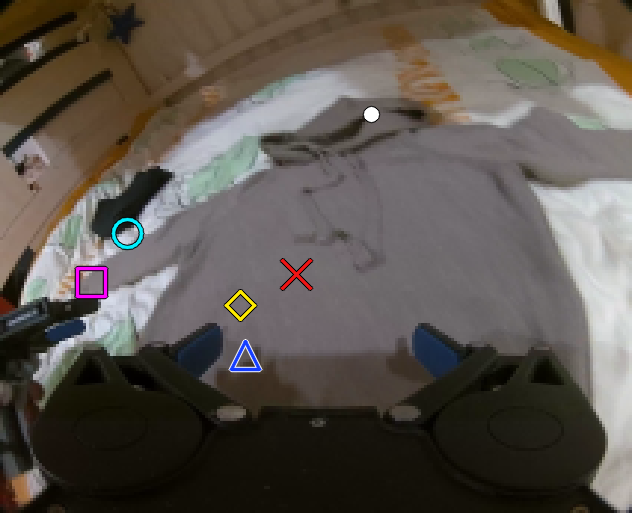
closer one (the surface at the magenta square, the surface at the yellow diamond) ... The surface at the yellow diamond
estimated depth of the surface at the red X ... 27.7 centimeters
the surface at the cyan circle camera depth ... 59.7 centimeters
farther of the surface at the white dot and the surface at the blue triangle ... The surface at the white dot
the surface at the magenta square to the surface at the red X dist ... 53.9 centimeters
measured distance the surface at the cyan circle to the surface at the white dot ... 59.5 centimeters
